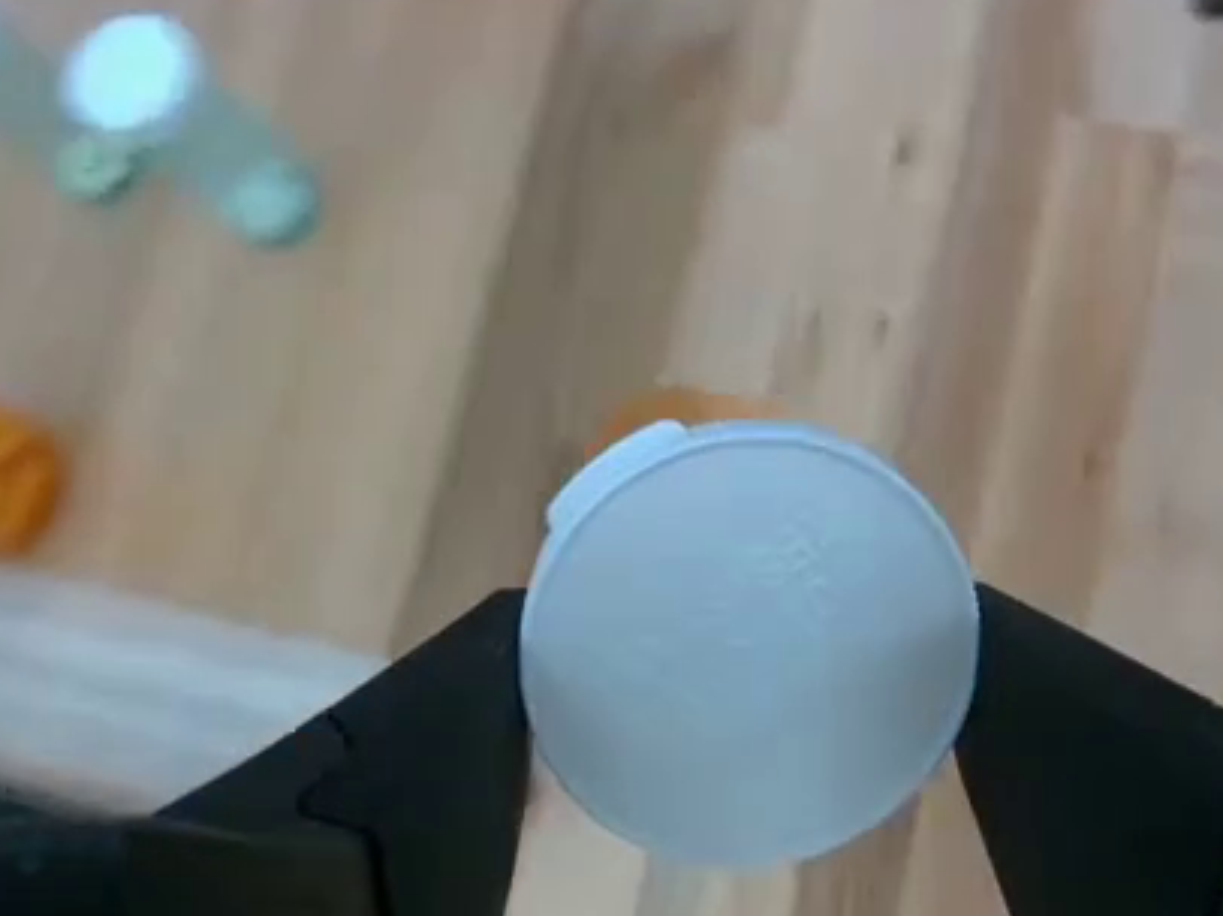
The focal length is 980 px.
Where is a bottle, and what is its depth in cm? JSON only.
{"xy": [140, 91], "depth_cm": 19.5}
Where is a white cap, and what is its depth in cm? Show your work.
Pixel: (748, 637)
Edge pixels: (522, 644), (977, 644)
Span in the image = 977 - 522 = 455 px
Physical span ~ 4.4 cm
Depth = focal length * physical span / span in the image = 980 * 4.4 / 455 = 9.5 cm
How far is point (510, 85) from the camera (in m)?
0.253
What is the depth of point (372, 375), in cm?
24.0
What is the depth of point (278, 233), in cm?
24.5
